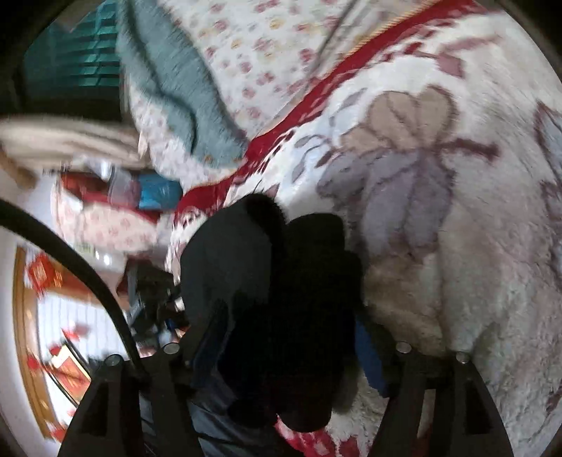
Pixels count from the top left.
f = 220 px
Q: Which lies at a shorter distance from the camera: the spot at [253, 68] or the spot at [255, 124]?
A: the spot at [253, 68]
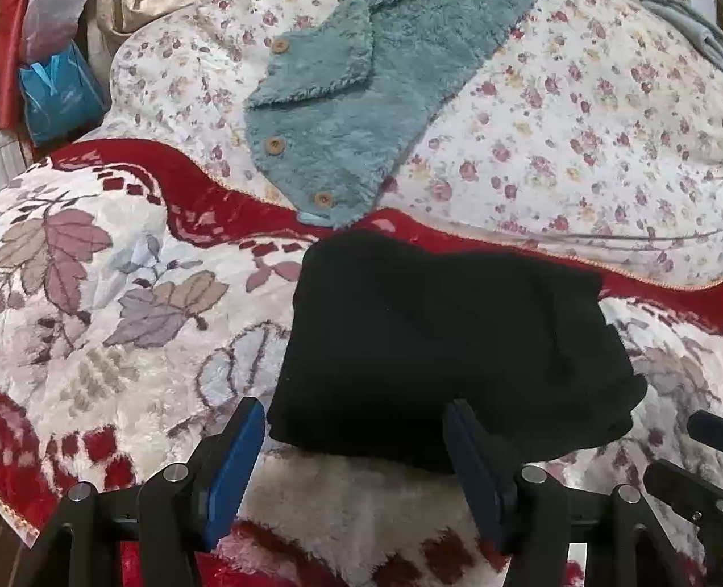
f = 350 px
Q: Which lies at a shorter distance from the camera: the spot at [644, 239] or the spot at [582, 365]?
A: the spot at [582, 365]
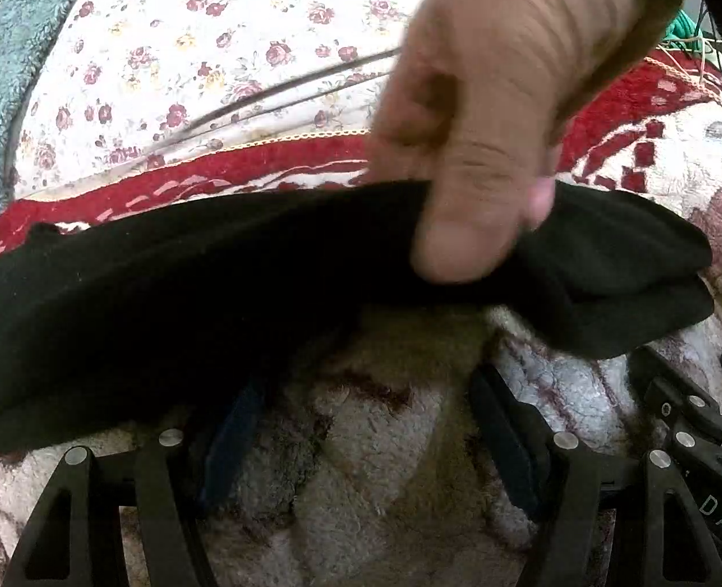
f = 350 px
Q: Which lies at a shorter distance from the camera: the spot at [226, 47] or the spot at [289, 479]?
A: the spot at [289, 479]
